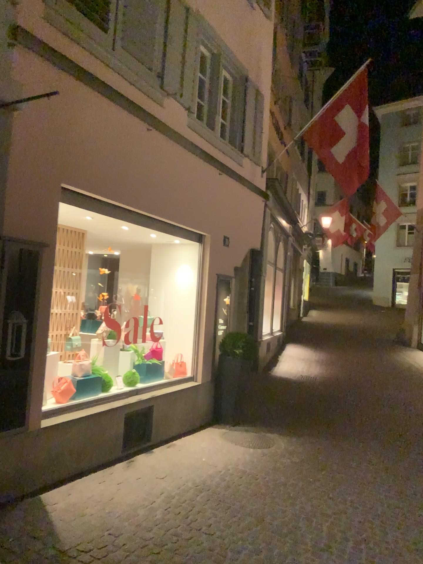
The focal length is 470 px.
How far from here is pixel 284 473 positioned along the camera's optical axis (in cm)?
499

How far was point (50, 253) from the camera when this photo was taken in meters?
4.03

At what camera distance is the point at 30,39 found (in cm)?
378

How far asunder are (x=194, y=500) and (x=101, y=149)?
134 inches

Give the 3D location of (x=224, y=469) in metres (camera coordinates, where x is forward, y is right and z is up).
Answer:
(4.93, 0.15, -2.03)

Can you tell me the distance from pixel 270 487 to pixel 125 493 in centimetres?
145

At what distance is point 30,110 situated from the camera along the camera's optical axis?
3869 mm

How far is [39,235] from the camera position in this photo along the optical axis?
393 cm

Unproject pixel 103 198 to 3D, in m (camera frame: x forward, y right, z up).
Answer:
(4.63, -1.05, 0.76)

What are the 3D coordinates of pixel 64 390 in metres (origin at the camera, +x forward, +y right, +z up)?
(4.72, -1.47, -1.14)

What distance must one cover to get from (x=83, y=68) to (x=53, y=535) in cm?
391

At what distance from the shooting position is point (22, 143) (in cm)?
377

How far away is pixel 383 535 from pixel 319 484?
860 millimetres

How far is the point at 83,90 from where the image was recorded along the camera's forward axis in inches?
174

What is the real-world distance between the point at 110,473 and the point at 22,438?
1.09 meters

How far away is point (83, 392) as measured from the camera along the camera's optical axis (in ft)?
16.3

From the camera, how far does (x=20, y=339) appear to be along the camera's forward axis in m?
3.77
